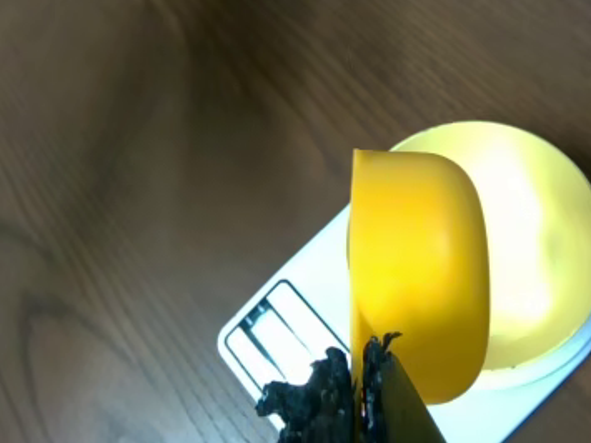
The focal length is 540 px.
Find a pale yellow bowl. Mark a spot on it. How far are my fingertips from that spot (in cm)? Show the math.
Where the fingertips would meet: at (339, 405), depth ≈ 9.5 cm
Pale yellow bowl: at (548, 243), depth ≈ 27.3 cm
Forward = object depth - fingertip depth = 27.3 - 9.5 = 17.8 cm
Right of the fingertips ≈ 10.5 cm
Down from the fingertips ≈ -1.6 cm
Distance = sqrt(forward^2 + right^2 + down^2) = sqrt(17.8^2 + 10.5^2 + (-1.6)^2) = 20.7 cm
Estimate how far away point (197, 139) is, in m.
0.40
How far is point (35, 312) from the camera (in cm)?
38.0
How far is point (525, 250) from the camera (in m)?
0.28
